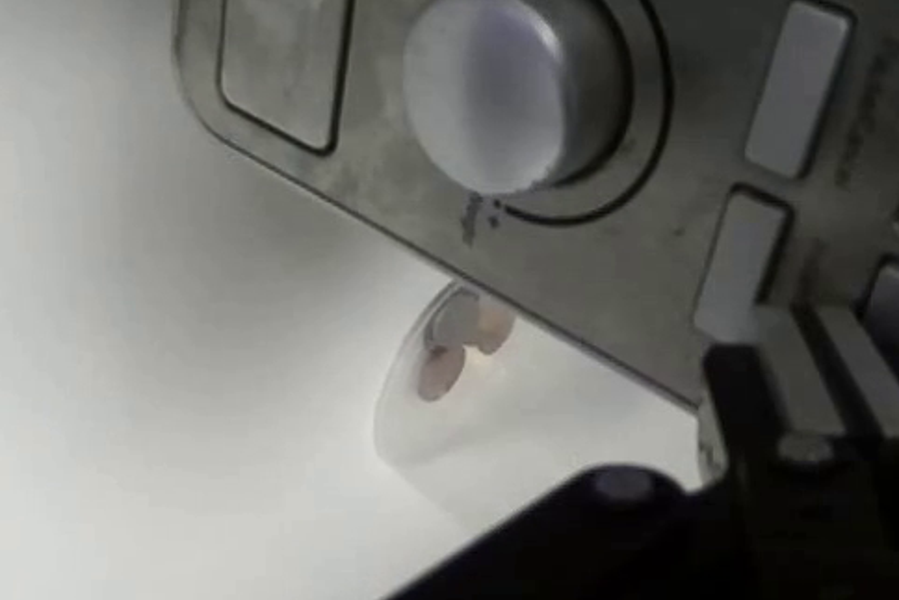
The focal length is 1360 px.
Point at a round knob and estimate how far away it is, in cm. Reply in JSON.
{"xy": [511, 58], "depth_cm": 16.8}
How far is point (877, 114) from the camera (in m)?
0.154
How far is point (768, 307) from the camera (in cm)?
16.9
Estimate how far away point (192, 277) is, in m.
0.275
